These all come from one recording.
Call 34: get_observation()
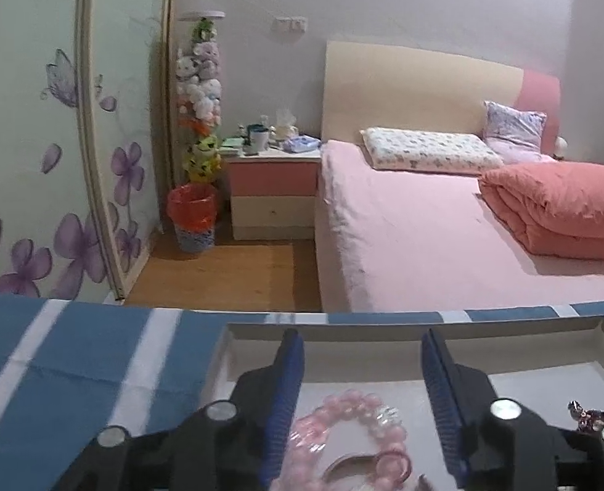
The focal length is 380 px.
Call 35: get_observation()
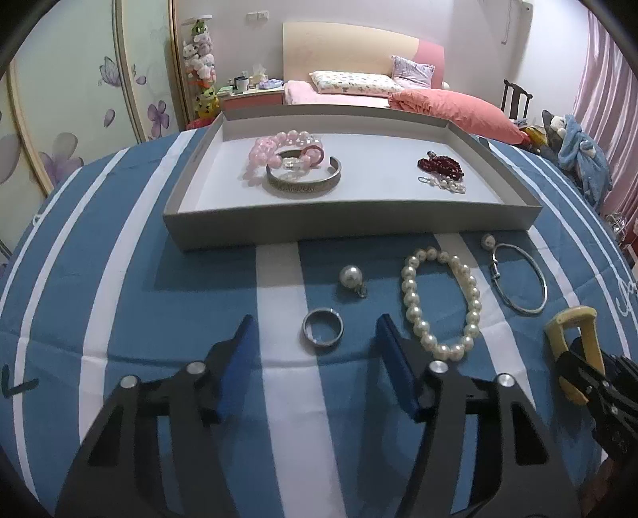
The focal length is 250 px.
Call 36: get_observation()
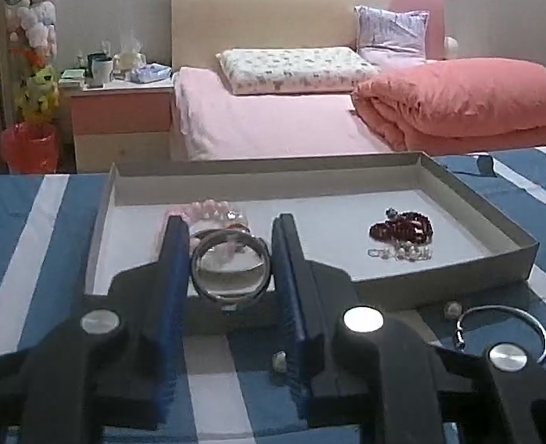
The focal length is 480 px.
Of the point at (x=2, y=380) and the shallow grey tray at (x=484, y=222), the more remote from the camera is the shallow grey tray at (x=484, y=222).
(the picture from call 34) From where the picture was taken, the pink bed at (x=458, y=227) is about 1.19 m away.
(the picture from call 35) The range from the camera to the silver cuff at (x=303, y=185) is 0.19 m.
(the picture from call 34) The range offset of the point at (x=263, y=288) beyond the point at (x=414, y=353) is 1.37 m.
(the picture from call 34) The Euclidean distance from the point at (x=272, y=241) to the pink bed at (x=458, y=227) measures 1.05 m.
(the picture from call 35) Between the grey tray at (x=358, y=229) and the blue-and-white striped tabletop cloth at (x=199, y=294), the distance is 0.11 m.
